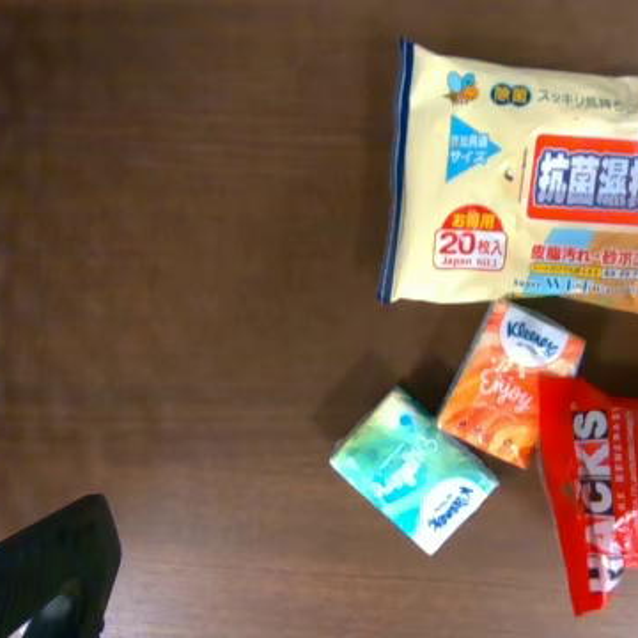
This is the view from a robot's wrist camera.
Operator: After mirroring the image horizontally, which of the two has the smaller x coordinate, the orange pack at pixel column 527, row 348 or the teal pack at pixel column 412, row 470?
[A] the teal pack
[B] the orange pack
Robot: [B]
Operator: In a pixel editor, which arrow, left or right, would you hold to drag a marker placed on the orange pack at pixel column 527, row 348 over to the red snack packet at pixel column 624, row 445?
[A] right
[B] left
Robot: [A]
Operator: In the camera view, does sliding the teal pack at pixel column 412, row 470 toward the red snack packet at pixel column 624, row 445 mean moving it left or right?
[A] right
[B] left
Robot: [A]
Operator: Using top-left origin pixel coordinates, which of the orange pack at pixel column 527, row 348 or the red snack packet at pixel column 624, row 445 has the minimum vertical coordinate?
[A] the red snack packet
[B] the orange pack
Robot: [B]
